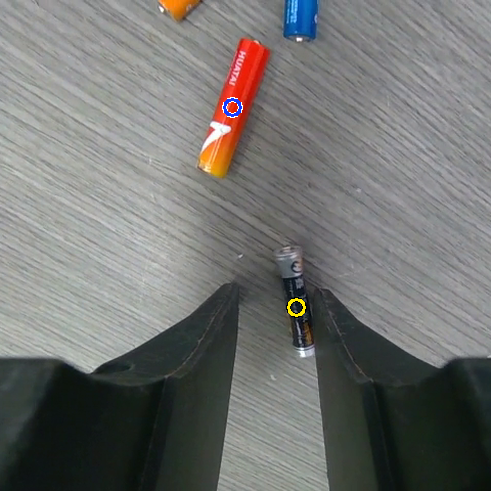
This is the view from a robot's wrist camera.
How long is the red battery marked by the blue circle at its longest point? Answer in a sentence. It's 0.043m long.
